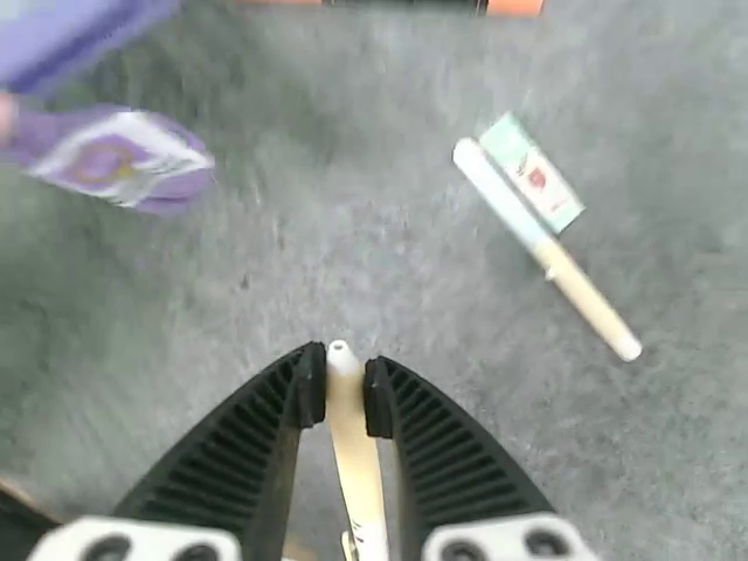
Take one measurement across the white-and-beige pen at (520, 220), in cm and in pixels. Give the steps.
True span ≈ 14.4 cm
Edges: (457, 143), (634, 358)
Span in pixels = √((634 − 457)² + (358 − 143)²) = 278 px
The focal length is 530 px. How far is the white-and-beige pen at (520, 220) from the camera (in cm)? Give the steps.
Depth = focal length × true span / span in pixels = 530 × 14.4 / 278 = 27.5 cm
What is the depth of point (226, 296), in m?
0.26
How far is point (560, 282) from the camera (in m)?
0.27
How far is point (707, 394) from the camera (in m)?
0.28
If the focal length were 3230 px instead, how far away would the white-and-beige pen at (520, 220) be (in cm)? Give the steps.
Depth = focal length × true span / span in pixels = 3230 × 14.4 / 278 = 167.3 cm
